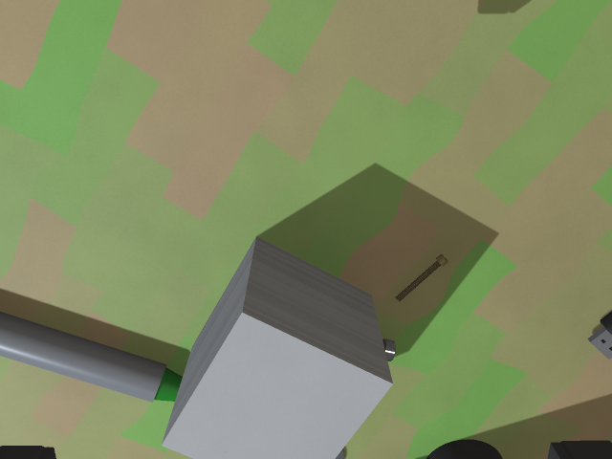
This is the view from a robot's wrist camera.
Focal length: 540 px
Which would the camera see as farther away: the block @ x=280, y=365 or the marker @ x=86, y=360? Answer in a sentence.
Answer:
Of the block @ x=280, y=365 and the marker @ x=86, y=360, the more distant from the viewpoint is the marker.
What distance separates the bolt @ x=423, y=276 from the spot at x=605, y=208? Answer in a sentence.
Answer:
Measured in 3D, the distance from the bolt @ x=423, y=276 to the spot at x=605, y=208 is 8.0 centimeters.
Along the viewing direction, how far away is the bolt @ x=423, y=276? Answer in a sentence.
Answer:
The bolt @ x=423, y=276 has a depth from the camera of 23.0 centimeters.
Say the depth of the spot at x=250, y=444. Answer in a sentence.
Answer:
In camera coordinates, the spot at x=250, y=444 has a depth of 19.1 centimeters.
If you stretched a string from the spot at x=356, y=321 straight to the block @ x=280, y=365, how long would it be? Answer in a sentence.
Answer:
The distance separating the spot at x=356, y=321 and the block @ x=280, y=365 is roughly 4.1 centimeters.
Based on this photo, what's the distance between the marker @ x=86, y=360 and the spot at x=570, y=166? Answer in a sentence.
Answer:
As the crow flies, the marker @ x=86, y=360 to the spot at x=570, y=166 is 21.6 centimeters.
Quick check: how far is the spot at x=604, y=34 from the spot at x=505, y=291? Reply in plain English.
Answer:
Straight-line distance, the spot at x=604, y=34 to the spot at x=505, y=291: 10.8 centimeters.
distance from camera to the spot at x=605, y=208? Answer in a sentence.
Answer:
The spot at x=605, y=208 sits 22.2 centimeters from the camera.
